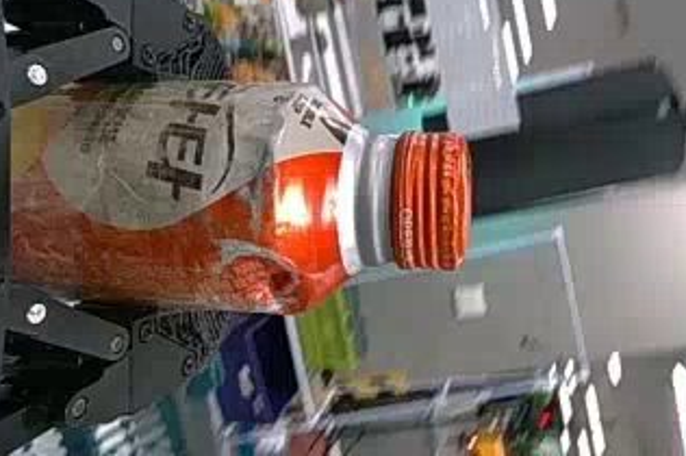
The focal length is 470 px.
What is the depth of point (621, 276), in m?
2.02
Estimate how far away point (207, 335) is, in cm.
15.5
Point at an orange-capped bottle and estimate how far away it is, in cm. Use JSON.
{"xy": [209, 194], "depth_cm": 11.7}
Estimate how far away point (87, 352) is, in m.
0.11
